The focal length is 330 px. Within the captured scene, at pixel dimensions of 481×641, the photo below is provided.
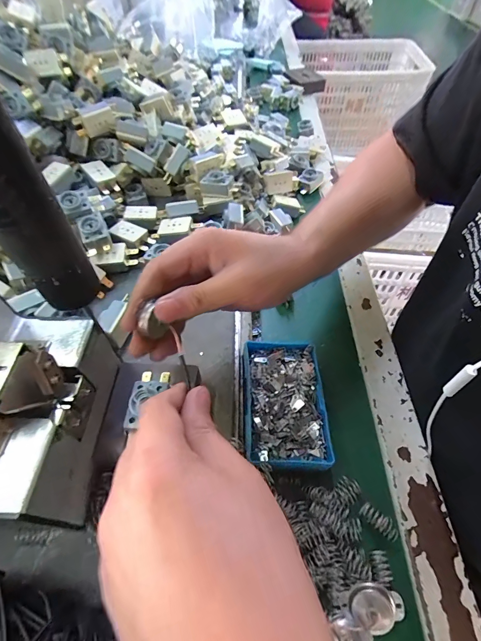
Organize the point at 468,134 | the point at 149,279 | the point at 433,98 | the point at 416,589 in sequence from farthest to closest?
the point at 433,98, the point at 468,134, the point at 416,589, the point at 149,279

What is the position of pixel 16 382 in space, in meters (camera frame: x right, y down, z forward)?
(-0.128, 0.036, 0.190)

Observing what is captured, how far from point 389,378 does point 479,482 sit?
0.106 meters

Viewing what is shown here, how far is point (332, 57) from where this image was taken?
4.659ft

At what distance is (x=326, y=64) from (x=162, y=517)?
1.796 metres

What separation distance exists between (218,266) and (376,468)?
0.704 ft

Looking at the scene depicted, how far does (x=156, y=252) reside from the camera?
0.369 m

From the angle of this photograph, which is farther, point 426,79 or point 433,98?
point 426,79

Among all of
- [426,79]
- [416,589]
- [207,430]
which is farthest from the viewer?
[426,79]

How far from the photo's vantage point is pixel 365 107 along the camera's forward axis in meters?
1.289

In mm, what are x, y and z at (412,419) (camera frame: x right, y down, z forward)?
(159, 91, 306)

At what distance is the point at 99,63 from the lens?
0.449m

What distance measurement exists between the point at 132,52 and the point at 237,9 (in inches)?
37.59

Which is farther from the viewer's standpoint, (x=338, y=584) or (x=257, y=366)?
(x=257, y=366)

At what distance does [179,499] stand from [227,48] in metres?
0.996

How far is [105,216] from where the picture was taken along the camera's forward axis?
383 mm

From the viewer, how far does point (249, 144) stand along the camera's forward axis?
50.2 cm

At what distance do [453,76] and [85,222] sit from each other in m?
0.360

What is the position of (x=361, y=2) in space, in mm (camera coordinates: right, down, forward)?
(737, -1937, 2022)

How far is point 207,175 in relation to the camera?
0.410 metres

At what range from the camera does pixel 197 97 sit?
1.620ft

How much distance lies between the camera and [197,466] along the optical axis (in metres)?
0.133
